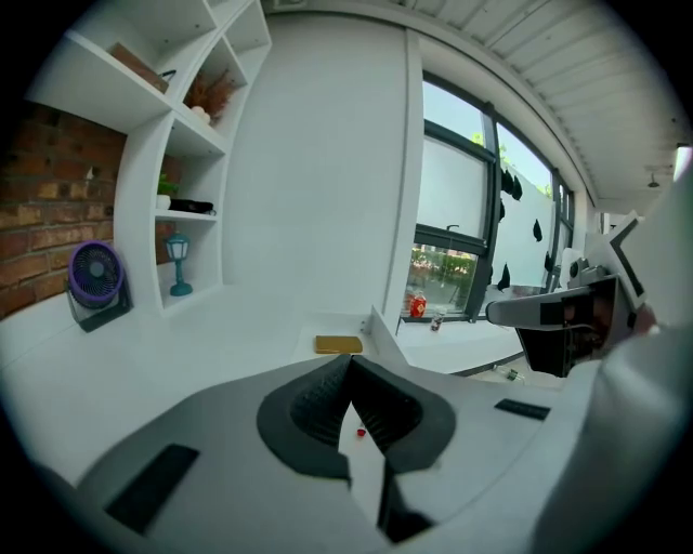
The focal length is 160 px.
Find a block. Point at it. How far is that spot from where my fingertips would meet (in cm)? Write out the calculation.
Where the fingertips would meet: pixel (359, 350), depth ≈ 11.0 cm
Block: pixel (340, 344), depth ≈ 49.5 cm
Forward = object depth − fingertip depth = 49.5 − 11.0 = 38.5 cm
Right of the fingertips ≈ -3.3 cm
Down from the fingertips ≈ 16.7 cm
Distance = √(forward² + right² + down²) = √(38.5² + (-3.3)² + 16.7²) = 42.1 cm
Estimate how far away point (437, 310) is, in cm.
107.5
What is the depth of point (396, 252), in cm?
75.8
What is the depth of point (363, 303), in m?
0.801
